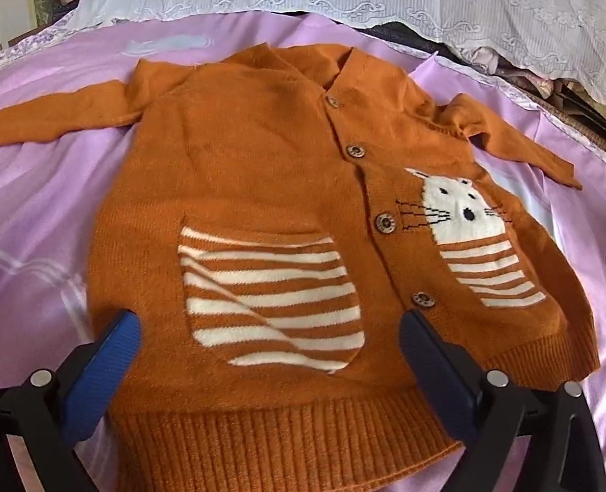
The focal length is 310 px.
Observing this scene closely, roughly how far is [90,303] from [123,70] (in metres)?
0.34

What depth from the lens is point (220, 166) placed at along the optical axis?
0.569ft

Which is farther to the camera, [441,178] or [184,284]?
[441,178]

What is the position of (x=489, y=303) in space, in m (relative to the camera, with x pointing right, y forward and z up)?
(0.105, 0.151, -0.033)

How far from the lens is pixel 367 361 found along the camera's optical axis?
0.417 ft

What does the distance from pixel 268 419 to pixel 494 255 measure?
0.553 feet

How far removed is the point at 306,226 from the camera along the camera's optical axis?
0.17 m

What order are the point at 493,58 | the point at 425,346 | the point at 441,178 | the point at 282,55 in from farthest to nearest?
the point at 493,58
the point at 282,55
the point at 441,178
the point at 425,346

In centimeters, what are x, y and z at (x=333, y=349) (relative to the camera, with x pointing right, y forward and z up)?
(1.4, 12.8, -4.4)

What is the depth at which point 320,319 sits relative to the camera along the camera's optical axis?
0.447ft

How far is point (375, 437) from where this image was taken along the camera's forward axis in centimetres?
10.1

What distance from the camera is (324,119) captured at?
0.736 feet

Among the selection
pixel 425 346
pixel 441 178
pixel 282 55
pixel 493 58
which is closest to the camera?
pixel 425 346

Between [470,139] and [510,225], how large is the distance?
0.16 metres

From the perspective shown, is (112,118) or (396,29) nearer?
(112,118)

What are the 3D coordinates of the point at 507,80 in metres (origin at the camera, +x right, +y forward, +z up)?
(0.486, 0.535, 0.363)

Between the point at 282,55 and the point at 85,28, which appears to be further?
the point at 85,28

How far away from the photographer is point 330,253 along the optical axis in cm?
16.2

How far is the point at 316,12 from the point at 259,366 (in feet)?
2.32

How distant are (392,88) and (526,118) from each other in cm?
28.2

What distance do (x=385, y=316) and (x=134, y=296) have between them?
0.367ft

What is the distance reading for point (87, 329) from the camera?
0.355 ft

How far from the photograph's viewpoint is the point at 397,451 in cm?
9.8
